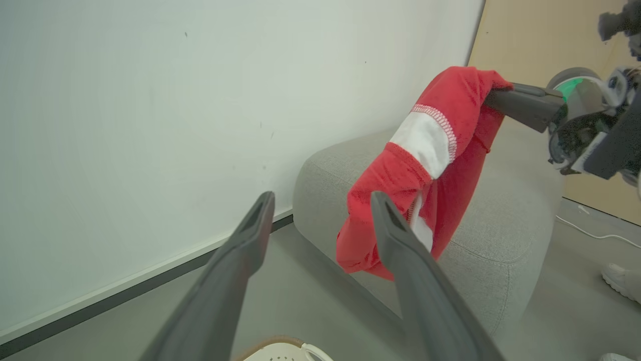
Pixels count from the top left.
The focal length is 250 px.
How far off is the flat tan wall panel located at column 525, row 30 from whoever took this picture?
105.2 cm from the camera.

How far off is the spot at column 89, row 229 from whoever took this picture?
48.8 cm from the camera.

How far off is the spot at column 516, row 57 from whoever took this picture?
111.9 cm from the camera.

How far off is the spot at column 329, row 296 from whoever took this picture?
66.6 cm from the camera.

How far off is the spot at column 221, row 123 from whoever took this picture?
58.9 cm from the camera.

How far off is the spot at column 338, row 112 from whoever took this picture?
84.7 cm from the camera.

